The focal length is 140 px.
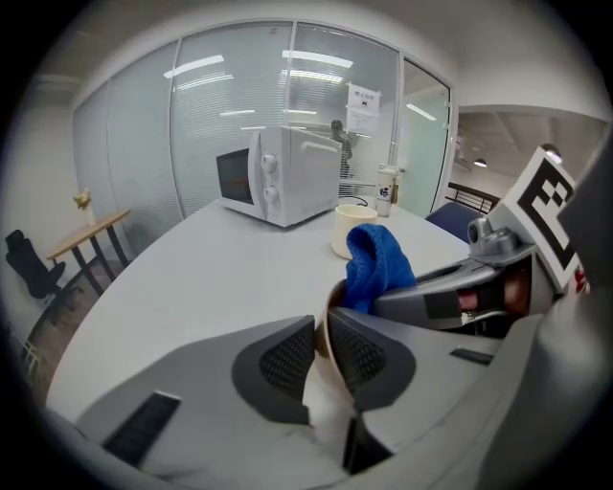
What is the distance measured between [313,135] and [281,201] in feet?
0.652

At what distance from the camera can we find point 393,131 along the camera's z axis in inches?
45.36

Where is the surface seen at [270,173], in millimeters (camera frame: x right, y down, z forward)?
(-105, -163, 319)

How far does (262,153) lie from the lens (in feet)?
1.013

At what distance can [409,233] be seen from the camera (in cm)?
39.8

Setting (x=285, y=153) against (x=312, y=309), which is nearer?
(x=312, y=309)

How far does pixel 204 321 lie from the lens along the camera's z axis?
0.492ft

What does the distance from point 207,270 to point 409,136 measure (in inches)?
78.86

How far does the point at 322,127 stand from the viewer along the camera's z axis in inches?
41.01

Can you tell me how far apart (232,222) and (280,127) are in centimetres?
32.0

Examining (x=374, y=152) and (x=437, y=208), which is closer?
(x=374, y=152)

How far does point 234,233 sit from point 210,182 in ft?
3.662

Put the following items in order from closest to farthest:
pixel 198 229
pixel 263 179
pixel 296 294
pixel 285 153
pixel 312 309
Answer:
pixel 312 309 < pixel 296 294 < pixel 285 153 < pixel 263 179 < pixel 198 229

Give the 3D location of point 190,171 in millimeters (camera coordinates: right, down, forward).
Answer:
(-1104, -623, 975)

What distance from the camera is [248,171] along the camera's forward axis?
1.089 feet

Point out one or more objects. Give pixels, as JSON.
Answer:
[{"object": "cloth", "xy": [379, 264]}]

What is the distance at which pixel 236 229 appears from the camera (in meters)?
0.388

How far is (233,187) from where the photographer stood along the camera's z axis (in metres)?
0.448
